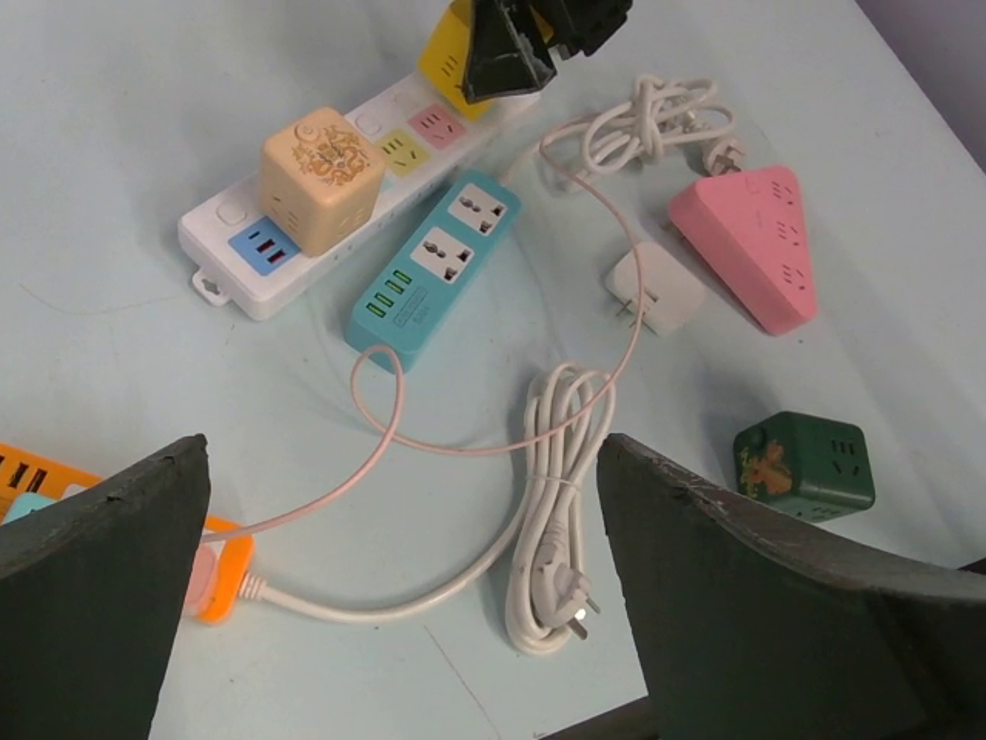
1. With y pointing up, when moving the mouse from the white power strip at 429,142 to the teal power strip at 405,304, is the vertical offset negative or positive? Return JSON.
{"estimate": "negative"}
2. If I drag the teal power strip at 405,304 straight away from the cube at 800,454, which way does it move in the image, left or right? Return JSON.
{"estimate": "left"}
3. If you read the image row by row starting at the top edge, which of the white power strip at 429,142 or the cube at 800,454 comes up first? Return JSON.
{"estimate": "the white power strip"}
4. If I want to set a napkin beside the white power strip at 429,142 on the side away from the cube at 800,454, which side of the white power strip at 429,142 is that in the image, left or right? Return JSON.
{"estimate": "left"}
